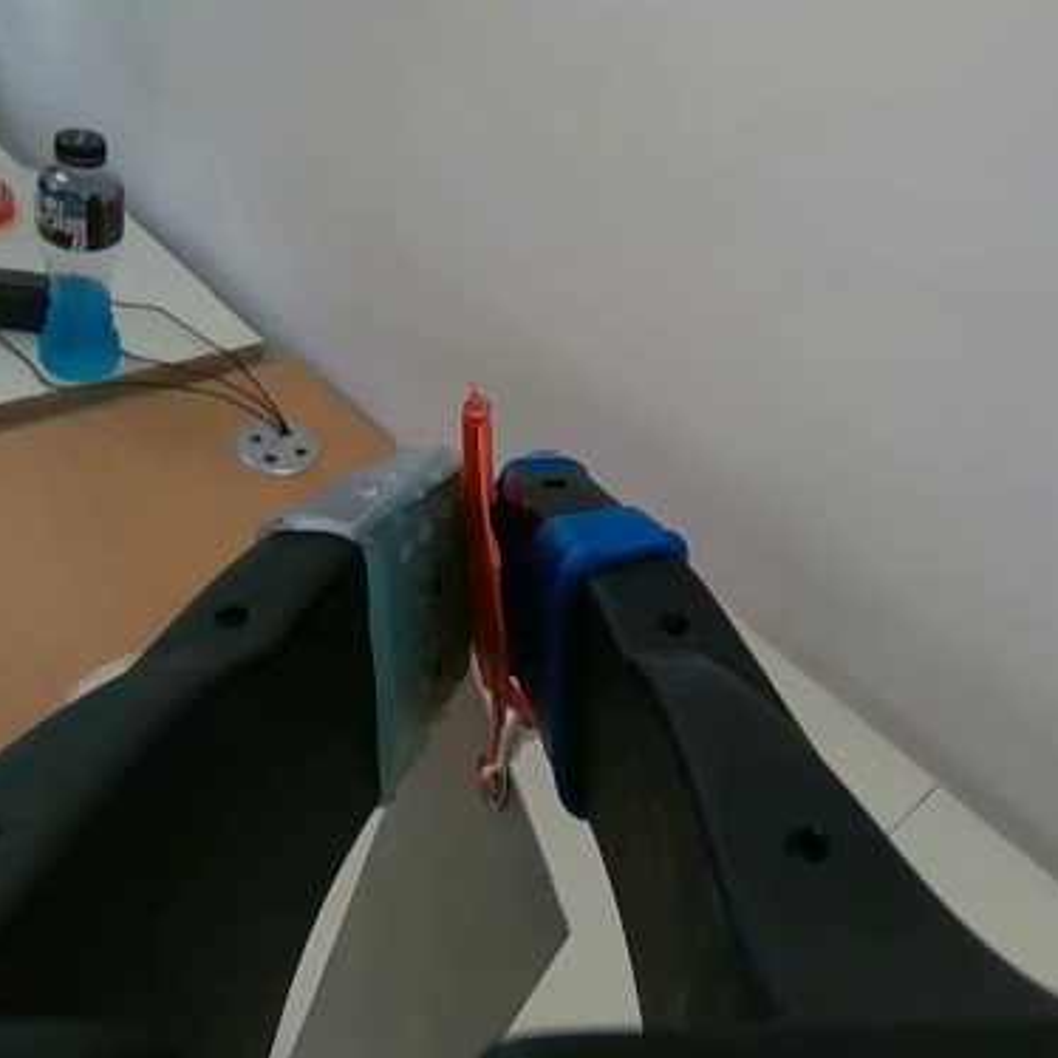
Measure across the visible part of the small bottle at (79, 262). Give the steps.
Real size ≈ 22.4 cm
Edges: (79, 131), (79, 380)
Apparent size = 380 - 131 = 249 px
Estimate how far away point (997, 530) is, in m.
0.675
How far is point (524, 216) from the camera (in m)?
0.858
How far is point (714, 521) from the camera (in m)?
0.826
